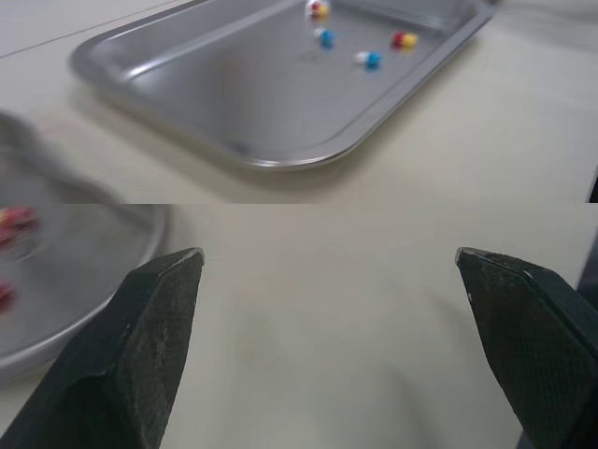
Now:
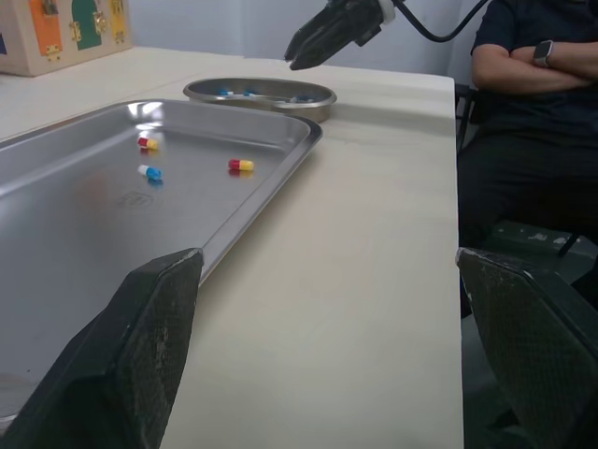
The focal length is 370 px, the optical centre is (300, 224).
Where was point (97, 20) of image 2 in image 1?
out of view
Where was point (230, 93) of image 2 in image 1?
out of view
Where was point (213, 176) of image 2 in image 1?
[378, 47]
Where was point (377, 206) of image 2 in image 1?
[533, 95]
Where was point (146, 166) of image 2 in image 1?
[322, 30]
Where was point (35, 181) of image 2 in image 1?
[230, 32]
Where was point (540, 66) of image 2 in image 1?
out of view
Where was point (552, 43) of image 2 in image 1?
out of view
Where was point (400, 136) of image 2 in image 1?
[572, 31]
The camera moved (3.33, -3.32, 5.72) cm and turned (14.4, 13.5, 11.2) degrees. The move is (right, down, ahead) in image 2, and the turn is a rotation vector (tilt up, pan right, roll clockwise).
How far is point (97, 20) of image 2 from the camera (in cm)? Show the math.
Same point in image 1: out of view, so can't triangulate
Estimated depth ~ 64.3 cm
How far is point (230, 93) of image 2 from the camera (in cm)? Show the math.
Same point in image 1: out of view, so can't triangulate
Estimated depth ~ 47.1 cm
